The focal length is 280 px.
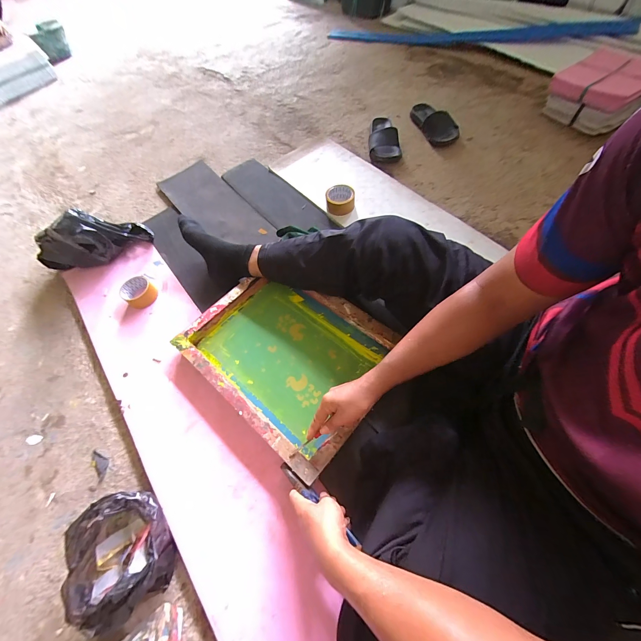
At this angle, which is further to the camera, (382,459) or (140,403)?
(140,403)

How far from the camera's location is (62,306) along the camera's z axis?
2.650 ft

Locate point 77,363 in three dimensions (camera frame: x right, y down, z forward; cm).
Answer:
(-63.5, 11.1, 72.5)

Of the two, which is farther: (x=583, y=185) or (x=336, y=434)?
(x=336, y=434)

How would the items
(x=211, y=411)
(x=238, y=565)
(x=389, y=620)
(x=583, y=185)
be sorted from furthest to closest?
(x=211, y=411)
(x=238, y=565)
(x=389, y=620)
(x=583, y=185)

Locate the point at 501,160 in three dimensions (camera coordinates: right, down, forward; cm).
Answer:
(64.1, -56.6, 98.0)

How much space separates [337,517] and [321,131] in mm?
1296

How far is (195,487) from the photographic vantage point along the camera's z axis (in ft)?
1.833

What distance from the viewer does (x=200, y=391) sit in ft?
2.145

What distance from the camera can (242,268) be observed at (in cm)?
75.0

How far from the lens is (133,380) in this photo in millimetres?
672

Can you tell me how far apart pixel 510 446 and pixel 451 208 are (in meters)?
0.717

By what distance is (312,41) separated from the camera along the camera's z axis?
1.502 metres

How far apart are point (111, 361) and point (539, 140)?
5.008 ft

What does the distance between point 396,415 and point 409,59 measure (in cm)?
175.7

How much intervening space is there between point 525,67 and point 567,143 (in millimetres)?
521

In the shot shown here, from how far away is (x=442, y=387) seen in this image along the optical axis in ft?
1.788

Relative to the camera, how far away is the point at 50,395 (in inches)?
26.52

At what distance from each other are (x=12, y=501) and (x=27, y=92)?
2074 mm

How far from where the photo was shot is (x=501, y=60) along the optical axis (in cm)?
124.7

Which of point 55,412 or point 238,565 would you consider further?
point 55,412

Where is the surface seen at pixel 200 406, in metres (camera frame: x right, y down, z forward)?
(-0.273, 0.196, 0.630)

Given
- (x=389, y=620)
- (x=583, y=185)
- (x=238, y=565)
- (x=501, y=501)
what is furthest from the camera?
(x=238, y=565)
